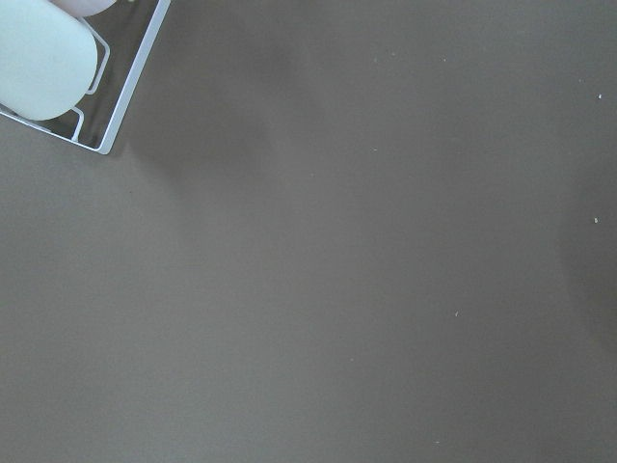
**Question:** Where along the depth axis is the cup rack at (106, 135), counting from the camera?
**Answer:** ~14.8 inches

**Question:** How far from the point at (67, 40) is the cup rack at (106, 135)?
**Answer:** ~4.1 inches

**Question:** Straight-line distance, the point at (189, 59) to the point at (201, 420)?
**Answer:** ~11.8 inches

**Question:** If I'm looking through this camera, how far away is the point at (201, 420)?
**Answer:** ~14.4 inches

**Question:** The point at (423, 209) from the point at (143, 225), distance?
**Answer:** ~9.1 inches

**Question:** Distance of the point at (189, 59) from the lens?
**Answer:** ~15.0 inches

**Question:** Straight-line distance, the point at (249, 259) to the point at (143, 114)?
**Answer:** ~6.1 inches

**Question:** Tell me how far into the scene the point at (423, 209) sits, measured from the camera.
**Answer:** ~14.2 inches

